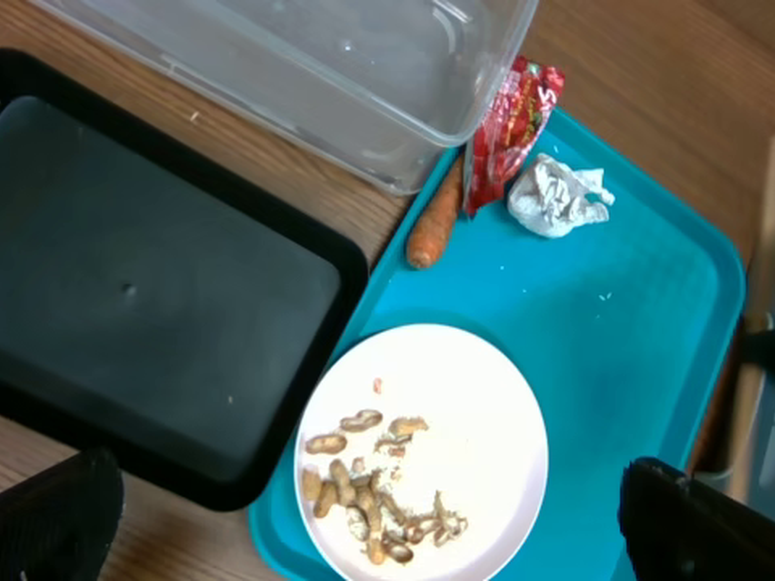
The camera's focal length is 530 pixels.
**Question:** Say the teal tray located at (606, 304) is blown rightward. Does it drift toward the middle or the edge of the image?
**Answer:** the edge

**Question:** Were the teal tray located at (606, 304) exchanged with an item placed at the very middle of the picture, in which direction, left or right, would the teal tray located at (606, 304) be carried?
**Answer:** left

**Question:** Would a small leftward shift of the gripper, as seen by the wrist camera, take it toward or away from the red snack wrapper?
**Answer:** away from

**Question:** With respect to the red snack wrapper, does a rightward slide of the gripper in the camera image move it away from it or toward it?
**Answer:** toward it

